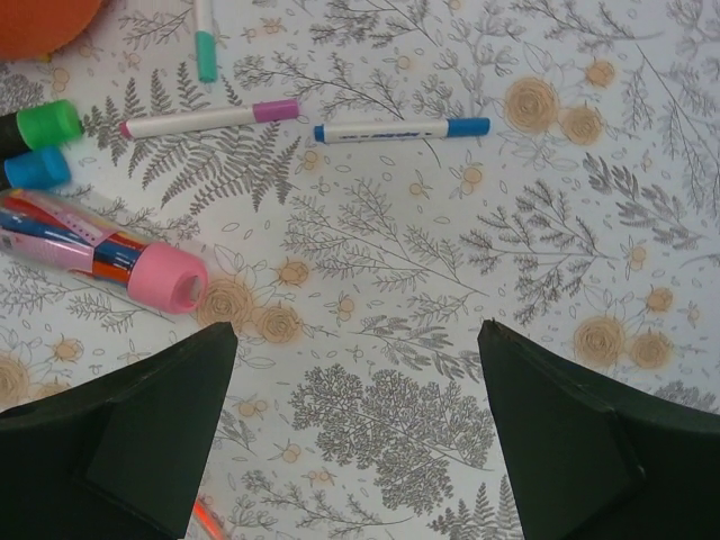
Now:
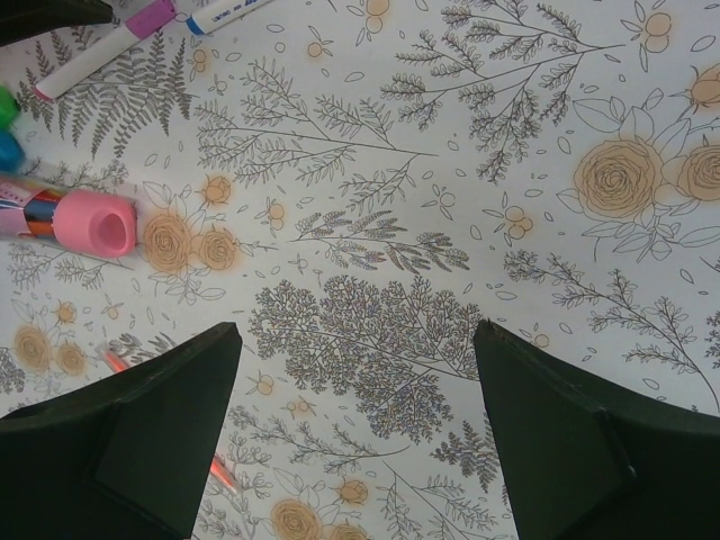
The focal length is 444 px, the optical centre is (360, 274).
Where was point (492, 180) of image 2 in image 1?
[522, 323]
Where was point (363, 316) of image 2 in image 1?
[401, 406]
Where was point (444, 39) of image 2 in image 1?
[513, 217]
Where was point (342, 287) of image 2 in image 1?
[389, 379]
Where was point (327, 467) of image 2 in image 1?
[332, 533]
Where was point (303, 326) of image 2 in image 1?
[344, 406]
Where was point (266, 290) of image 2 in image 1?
[317, 369]
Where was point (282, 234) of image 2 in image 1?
[347, 325]
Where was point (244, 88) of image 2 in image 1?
[346, 197]
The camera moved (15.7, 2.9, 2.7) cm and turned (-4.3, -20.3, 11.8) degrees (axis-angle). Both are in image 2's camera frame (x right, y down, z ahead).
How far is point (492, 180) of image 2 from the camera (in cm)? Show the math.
Match in image 1: (522, 323)
Lens distortion: small
Corrected for the turn = (522, 323) rotated by (4.3, 20.3, -11.8) degrees = (740, 236)
Disparity in x = 740 − 492 = 248 px
Pixels from centre = 740 − 360 = 380 px
Depth = (focal length × move right − pixels from centre × move ahead) ÷ disparity = (444 × 15.7 − 380 × 2.7) ÷ 248 = (6970.8 − 1026) ÷ 248 = 5944.8 ÷ 248 = 24.0 cm
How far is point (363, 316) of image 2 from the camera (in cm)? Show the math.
Match in image 1: (401, 406)
Lens distortion: small
Corrected for the turn = (401, 406) rotated by (4.3, 20.3, -11.8) degrees = (595, 354)
Disparity in x = 595 − 363 = 232 px
Pixels from centre = 595 − 360 = 235 px
Depth = (focal length × move right − pixels from centre × move ahead) ÷ disparity = (444 × 15.7 − 235 × 2.7) ÷ 232 = (6970.8 − 634.5) ÷ 232 = 6336.3 ÷ 232 = 27.3 cm
